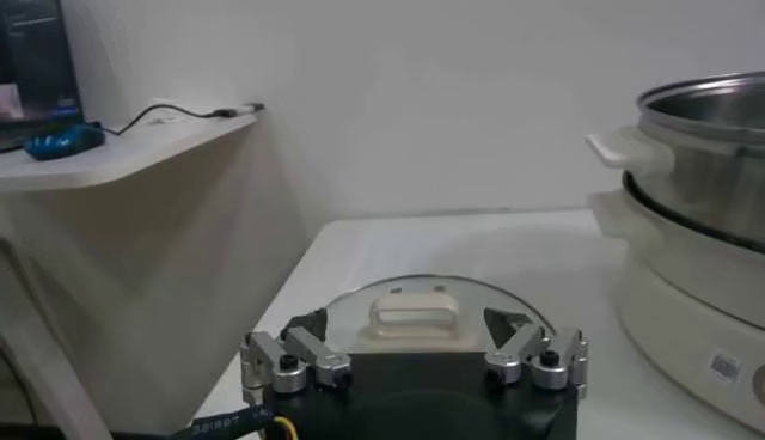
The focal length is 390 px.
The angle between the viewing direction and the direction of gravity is 66 degrees.
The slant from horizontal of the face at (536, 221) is 0 degrees.
